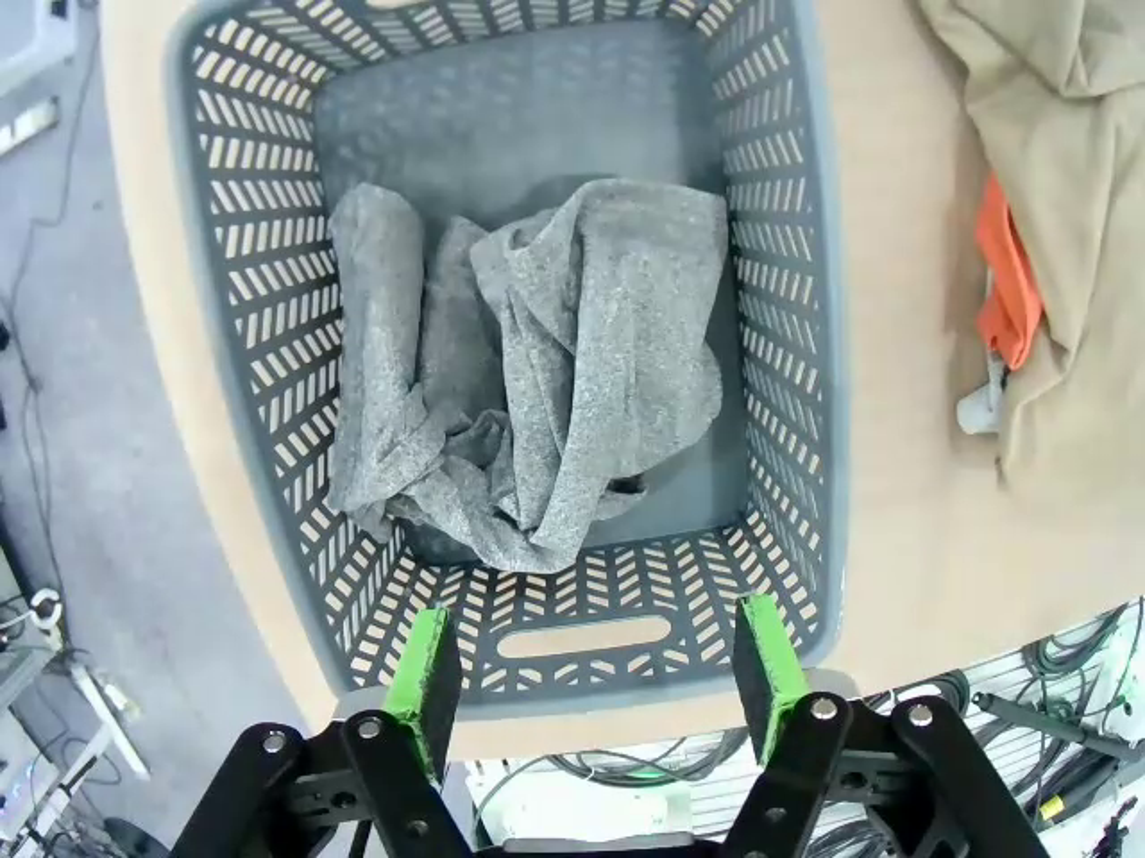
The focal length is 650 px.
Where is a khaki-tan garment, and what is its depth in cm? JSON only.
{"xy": [1056, 67], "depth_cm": 21.4}
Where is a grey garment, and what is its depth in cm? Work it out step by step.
Location: (507, 460)
Opposite edges: (343, 373), (719, 376)
Span in pixels = sqrt((719 - 343)^2 + (376 - 373)^2) = 376 px
Physical span ≈ 17.6 cm
Distance = focal length * physical span / span in pixels = 650 * 17.6 / 376 = 30.4 cm
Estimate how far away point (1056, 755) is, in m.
0.665
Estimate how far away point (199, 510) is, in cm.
138.8
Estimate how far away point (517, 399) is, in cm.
25.9
